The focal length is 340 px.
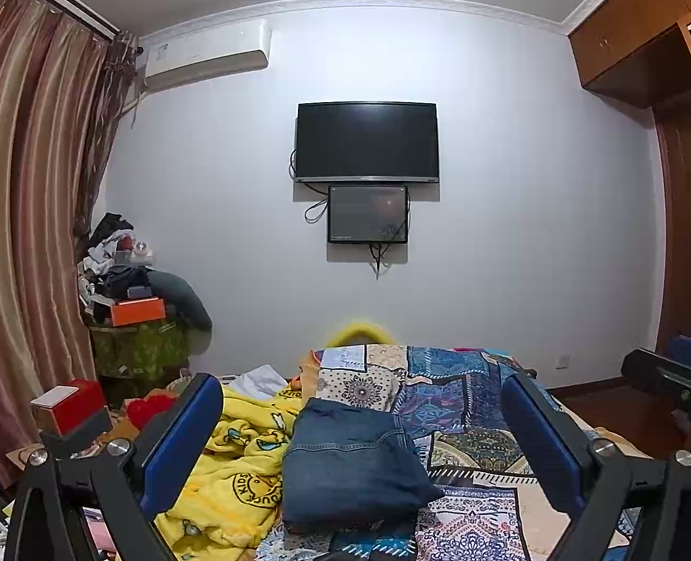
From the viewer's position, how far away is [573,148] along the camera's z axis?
1.551 m

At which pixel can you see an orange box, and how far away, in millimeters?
(136, 309), 1284 millimeters

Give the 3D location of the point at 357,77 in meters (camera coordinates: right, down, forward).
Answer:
(0.053, -1.106, 1.580)

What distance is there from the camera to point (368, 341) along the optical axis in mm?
1714

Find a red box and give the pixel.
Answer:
[70, 404]

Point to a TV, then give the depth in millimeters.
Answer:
(367, 140), 1557 millimeters

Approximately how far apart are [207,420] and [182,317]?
1743 mm

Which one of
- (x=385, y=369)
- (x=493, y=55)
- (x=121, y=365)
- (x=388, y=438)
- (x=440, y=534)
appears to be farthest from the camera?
(x=493, y=55)

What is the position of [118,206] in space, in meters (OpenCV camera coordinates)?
(-1.440, -0.468, 1.719)

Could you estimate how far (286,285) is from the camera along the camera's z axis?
1.721m

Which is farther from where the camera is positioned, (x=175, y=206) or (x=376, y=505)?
(x=175, y=206)

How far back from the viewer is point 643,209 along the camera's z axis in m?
1.554

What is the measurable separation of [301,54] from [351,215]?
1016mm

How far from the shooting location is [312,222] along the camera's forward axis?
1680 millimetres

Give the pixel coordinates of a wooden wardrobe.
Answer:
[687,149]

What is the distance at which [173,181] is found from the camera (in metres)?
1.689

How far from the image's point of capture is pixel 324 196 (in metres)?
1.661

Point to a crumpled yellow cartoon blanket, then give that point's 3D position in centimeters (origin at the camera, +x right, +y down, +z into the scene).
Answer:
(230, 474), at (-21.1, 34.9, 50.2)

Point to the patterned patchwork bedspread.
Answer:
[469,546]

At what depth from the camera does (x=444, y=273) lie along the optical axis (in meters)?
1.680

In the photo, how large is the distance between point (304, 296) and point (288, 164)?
69.9 centimetres

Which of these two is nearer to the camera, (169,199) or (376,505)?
(376,505)

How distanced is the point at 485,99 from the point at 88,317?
2401 mm
